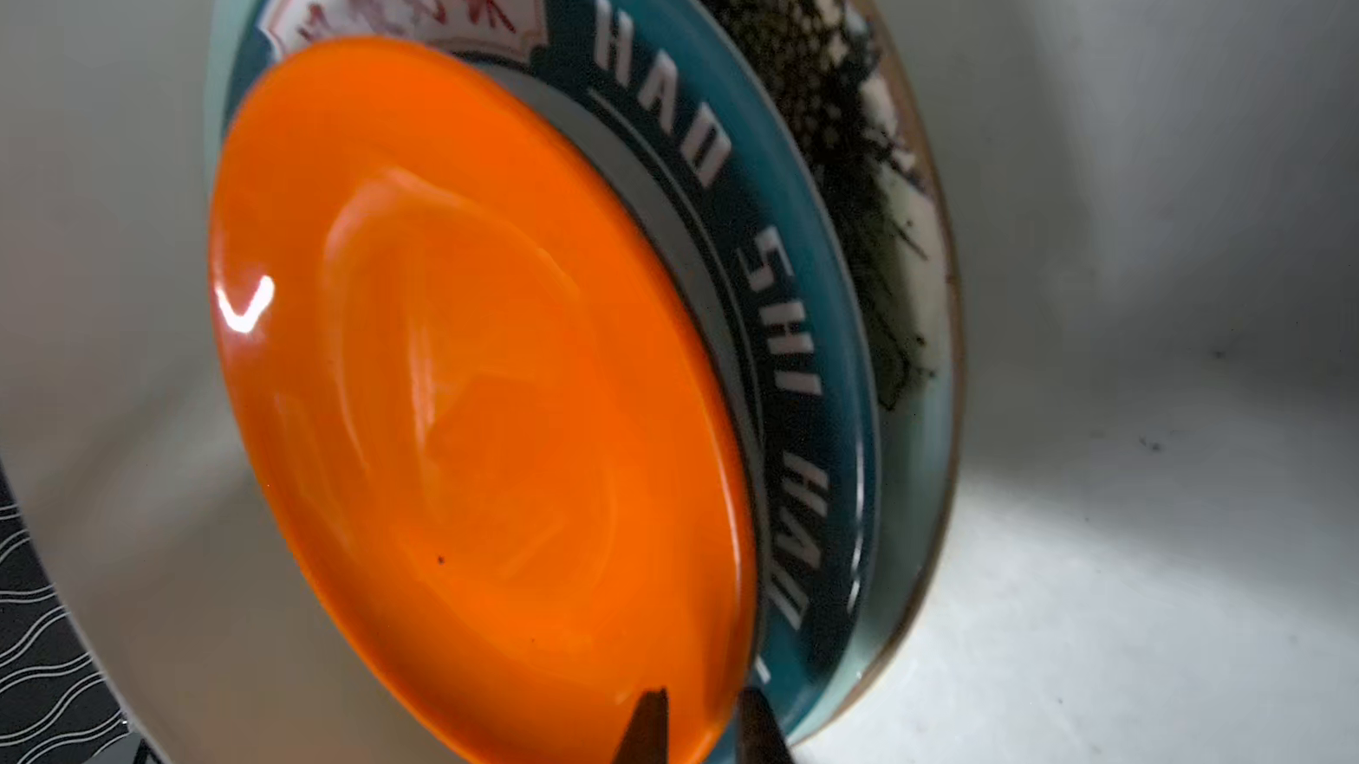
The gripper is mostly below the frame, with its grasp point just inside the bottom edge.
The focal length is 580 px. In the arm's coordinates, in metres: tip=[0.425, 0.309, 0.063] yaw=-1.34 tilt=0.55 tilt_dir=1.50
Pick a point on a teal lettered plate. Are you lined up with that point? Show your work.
Teal lettered plate: at (806, 391)
Where the gripper would land: (712, 700)
Error right in the image: about 0.010 m
Error up in the image: about 0.050 m
Image right, in the arm's axes = (cos(yaw), sin(yaw)) = (cos(-1.34), sin(-1.34)) = (0.229, -0.973)
Image up, in the arm's axes = (-sin(yaw), cos(yaw)) = (0.973, 0.229)
Move = error right * image right + error up * image up = 0.010 * (0.229, -0.973) + 0.050 * (0.973, 0.229) = (0.051, 0.002) m
New position = tip + move = (0.425, 0.309) + (0.051, 0.002) = (0.476, 0.311) m
Length of the move = sqrt(0.051^2 + 0.002^2) = 0.051 m
Lined up (within 0.02 m)? 0.051 >= 0.02, so no
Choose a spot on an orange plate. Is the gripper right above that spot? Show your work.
Orange plate: at (475, 427)
Where the gripper would land: (712, 700)
Error right in the image: about -0.067 m
Error up in the image: about 0.030 m
Image right, in the arm's axes = (cos(yaw), sin(yaw)) = (cos(-1.34), sin(-1.34)) = (0.229, -0.973)
Image up, in the arm's axes = (-sin(yaw), cos(yaw)) = (0.973, 0.229)
Move = error right * image right + error up * image up = -0.067 * (0.229, -0.973) + 0.030 * (0.973, 0.229) = (0.014, 0.072) m
New position = tip + move = (0.425, 0.309) + (0.014, 0.072) = (0.439, 0.381) m
Length of the move = sqrt(0.014^2 + 0.072^2) = 0.073 m
Lined up (within 0.02 m)? 0.073 >= 0.02, so no
